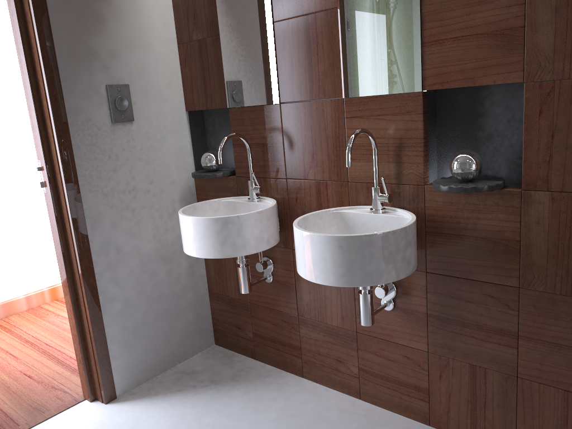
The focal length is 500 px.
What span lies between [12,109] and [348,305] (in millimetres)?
2679

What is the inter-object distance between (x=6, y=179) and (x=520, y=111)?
3.16 m

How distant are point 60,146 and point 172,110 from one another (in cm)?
58

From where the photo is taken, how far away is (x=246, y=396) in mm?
2234

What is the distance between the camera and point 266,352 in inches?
97.3

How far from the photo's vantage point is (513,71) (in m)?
1.46

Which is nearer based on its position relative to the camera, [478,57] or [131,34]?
[478,57]

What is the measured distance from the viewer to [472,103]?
1665 millimetres

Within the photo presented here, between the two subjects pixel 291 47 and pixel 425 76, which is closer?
pixel 425 76

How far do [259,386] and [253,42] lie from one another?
1536 millimetres

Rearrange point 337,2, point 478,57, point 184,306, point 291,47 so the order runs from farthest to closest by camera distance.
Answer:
point 184,306
point 291,47
point 337,2
point 478,57

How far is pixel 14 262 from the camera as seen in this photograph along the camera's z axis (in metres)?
3.41

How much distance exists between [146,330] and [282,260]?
77 centimetres

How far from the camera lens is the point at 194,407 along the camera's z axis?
2185 mm

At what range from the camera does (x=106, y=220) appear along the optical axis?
2192 millimetres

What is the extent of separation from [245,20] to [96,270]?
125cm

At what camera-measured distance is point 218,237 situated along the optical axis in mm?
1919

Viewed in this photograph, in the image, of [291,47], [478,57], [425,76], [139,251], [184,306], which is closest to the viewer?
[478,57]

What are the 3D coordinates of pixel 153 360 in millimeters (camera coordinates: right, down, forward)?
(-654, 718, 2443)

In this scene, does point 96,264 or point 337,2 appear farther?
point 96,264

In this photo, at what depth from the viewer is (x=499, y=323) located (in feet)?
5.42

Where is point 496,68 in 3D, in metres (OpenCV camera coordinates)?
(0.63, -0.44, 1.49)

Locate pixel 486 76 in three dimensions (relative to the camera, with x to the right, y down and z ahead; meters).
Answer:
(0.61, -0.42, 1.51)
